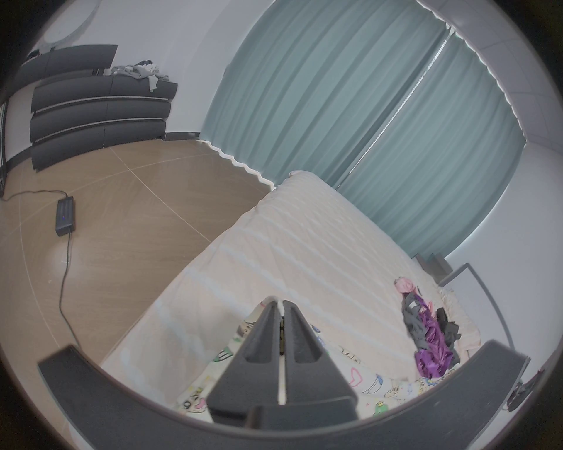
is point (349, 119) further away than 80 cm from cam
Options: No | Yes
Yes
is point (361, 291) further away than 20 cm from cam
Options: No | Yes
Yes
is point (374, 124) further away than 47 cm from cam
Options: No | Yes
Yes
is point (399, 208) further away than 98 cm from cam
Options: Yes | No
Yes
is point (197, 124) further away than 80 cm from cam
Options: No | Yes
Yes
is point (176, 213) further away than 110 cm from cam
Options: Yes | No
No
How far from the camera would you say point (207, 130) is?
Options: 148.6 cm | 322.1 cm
148.6 cm
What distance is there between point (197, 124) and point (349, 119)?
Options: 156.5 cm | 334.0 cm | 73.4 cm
156.5 cm
